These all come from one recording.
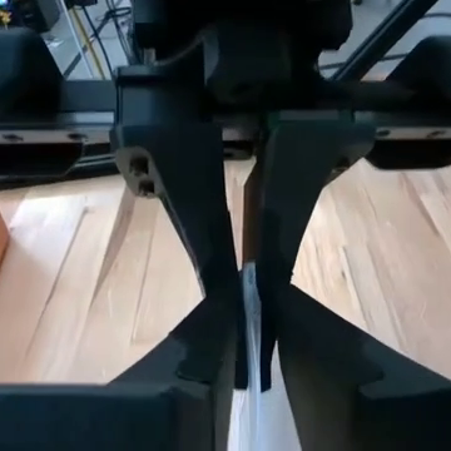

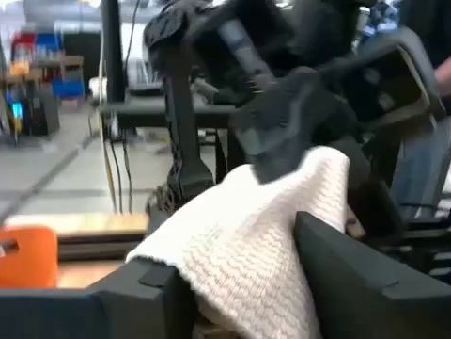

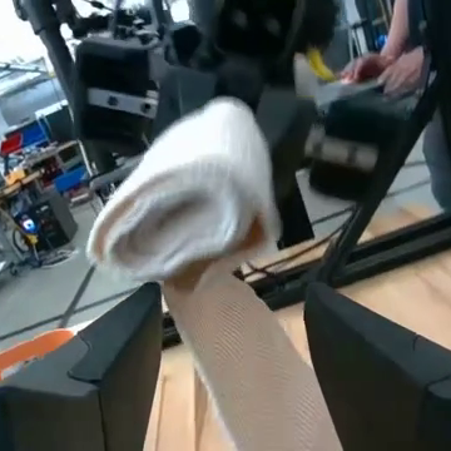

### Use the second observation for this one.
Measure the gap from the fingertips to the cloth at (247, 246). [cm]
2.3

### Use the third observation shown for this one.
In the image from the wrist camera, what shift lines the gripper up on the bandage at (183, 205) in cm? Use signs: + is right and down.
(-1.4, -2.3)

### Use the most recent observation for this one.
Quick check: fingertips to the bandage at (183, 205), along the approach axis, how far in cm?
1.0

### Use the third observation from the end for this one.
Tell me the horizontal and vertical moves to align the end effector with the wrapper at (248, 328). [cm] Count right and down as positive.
(-0.2, +1.0)

